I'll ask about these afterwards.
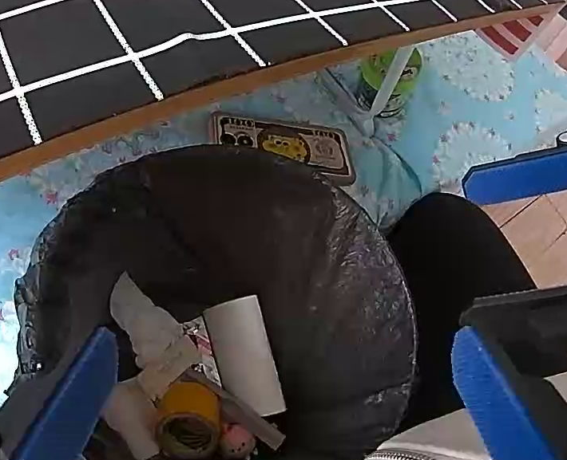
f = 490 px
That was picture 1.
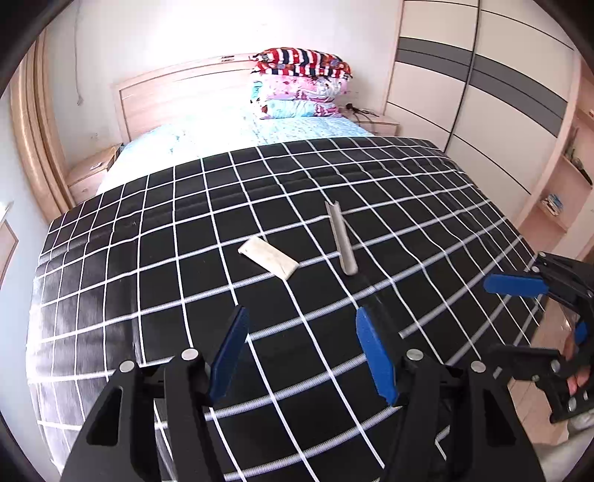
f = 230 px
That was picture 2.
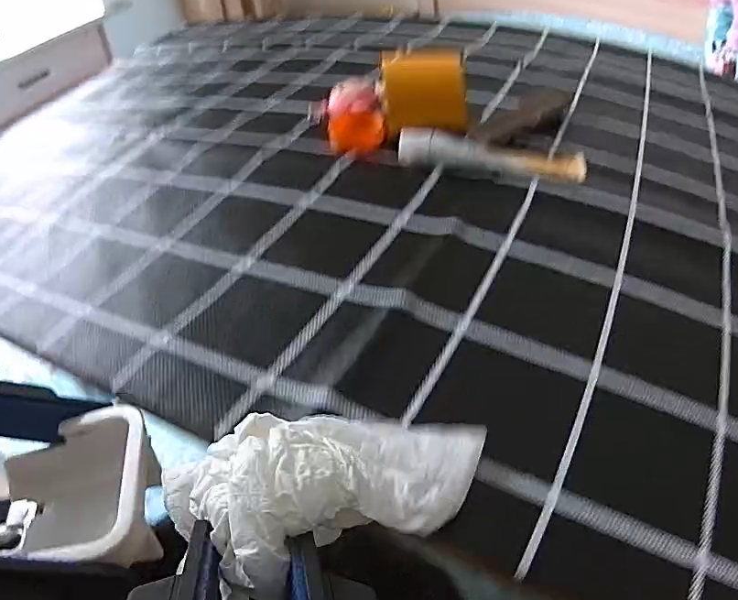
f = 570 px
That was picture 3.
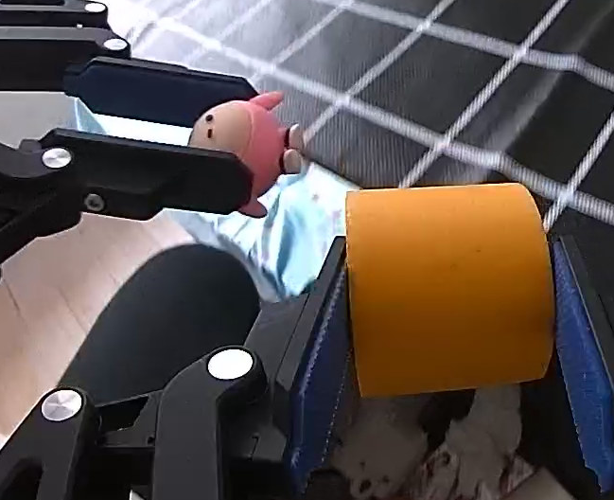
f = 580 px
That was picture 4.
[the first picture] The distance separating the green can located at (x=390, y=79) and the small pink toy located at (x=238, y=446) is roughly 15.5 inches.
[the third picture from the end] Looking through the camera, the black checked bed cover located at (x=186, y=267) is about 8.1 inches away.
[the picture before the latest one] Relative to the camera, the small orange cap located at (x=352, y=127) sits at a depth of 11.7 inches.
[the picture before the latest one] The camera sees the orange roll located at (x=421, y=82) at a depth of 10.7 inches.
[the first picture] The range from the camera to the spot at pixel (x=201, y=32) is 7.8 inches.
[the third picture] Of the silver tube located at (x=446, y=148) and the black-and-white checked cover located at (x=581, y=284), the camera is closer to the black-and-white checked cover.
